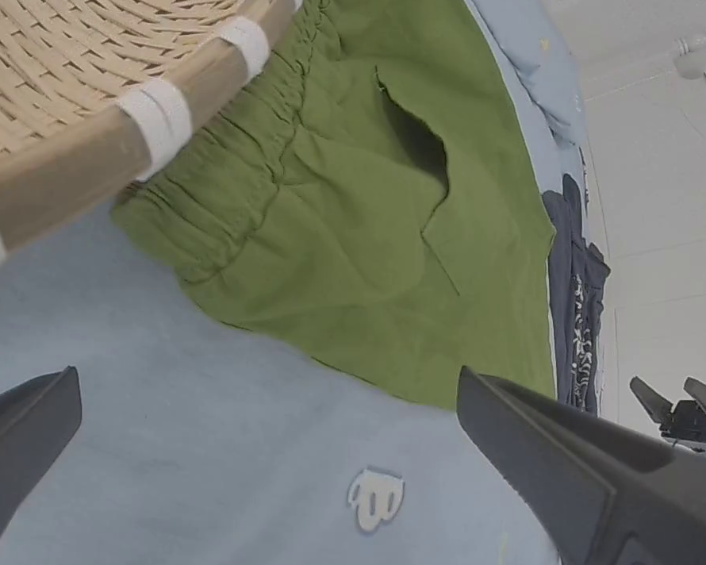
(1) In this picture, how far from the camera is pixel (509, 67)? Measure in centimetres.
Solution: Approximately 63 centimetres.
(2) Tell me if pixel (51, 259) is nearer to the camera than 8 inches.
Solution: Yes.
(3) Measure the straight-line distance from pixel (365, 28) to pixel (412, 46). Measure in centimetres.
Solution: Approximately 5 centimetres.
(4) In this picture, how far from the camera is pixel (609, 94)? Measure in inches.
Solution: Approximately 44 inches.
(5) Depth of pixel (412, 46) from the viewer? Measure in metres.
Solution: Approximately 0.21 metres.
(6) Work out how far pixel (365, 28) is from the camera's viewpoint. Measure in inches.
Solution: Approximately 7 inches.
